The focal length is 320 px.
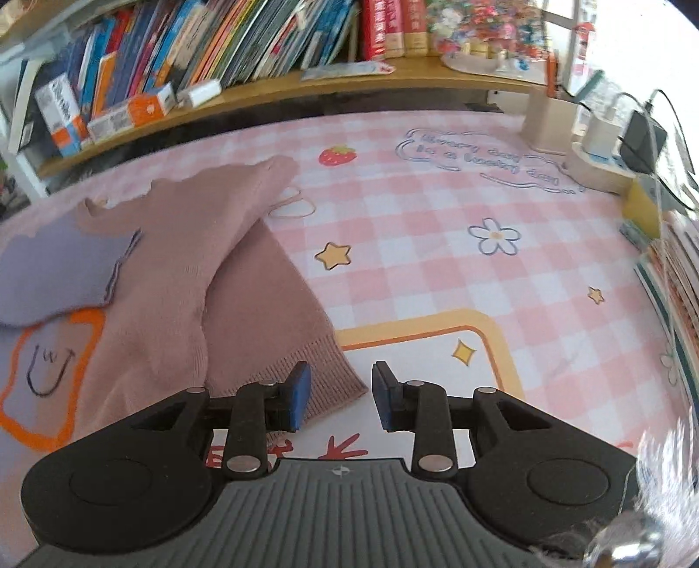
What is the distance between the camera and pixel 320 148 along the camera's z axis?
0.330 meters

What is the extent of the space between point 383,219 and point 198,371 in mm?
176

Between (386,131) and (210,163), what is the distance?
0.209 m

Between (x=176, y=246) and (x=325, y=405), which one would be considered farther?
(x=176, y=246)

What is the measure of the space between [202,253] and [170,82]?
399 millimetres

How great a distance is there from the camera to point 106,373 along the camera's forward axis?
0.565 ft

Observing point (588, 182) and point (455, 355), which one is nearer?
point (455, 355)

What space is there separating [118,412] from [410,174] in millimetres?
299

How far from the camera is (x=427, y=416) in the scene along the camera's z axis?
0.074 metres

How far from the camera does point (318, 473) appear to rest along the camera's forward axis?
0.054 m

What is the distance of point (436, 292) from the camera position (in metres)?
0.208

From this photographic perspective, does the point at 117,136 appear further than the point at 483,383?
Yes

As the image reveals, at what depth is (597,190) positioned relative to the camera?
0.866 feet

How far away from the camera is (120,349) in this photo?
0.586 ft

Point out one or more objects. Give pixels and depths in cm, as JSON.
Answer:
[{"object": "pink sleeve", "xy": [205, 245], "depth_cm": 20.4}]

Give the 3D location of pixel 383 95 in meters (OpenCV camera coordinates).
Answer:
(0.089, -0.377, 0.546)

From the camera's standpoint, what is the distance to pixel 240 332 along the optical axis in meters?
0.166

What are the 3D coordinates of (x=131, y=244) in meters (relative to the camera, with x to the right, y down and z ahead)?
(-0.178, -0.039, 0.238)
